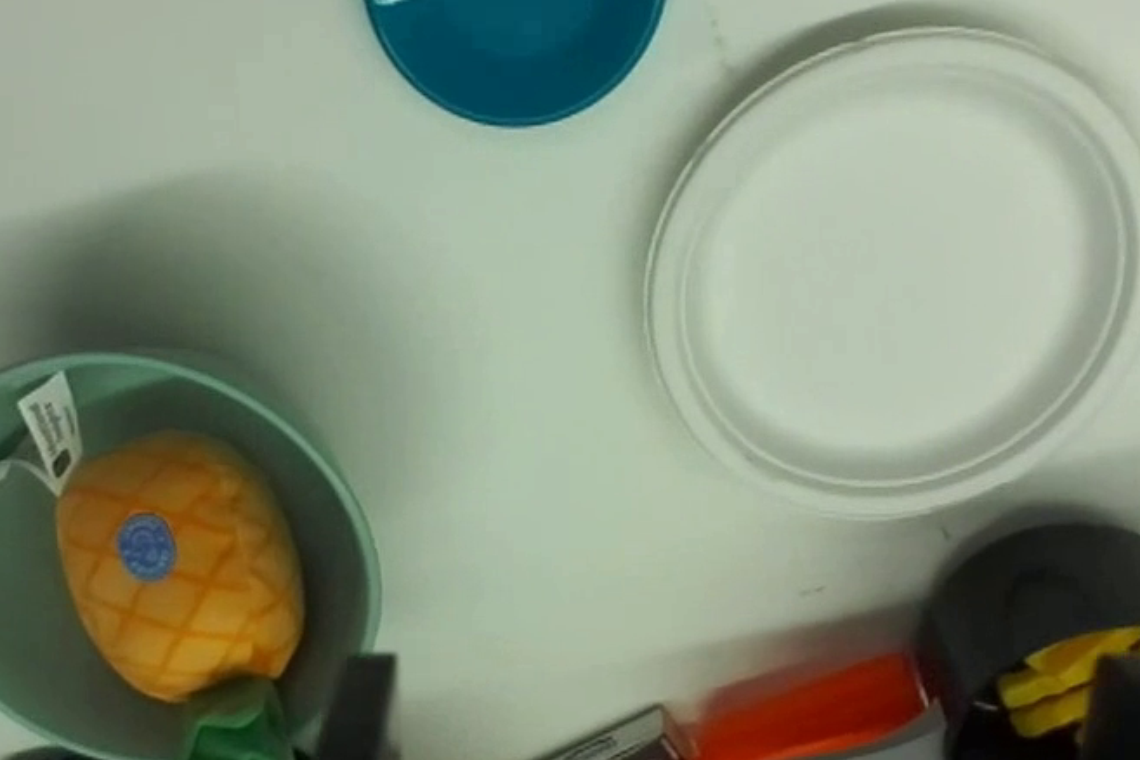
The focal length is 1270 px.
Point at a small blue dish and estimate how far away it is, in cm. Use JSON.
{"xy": [517, 13], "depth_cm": 41.8}
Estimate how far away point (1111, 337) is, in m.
0.453
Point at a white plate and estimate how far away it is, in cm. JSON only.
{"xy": [904, 273], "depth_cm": 45.6}
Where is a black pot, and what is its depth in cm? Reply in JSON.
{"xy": [996, 597], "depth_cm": 48.7}
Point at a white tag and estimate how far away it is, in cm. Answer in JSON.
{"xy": [51, 424], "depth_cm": 44.3}
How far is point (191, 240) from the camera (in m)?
0.469
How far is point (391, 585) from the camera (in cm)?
53.7
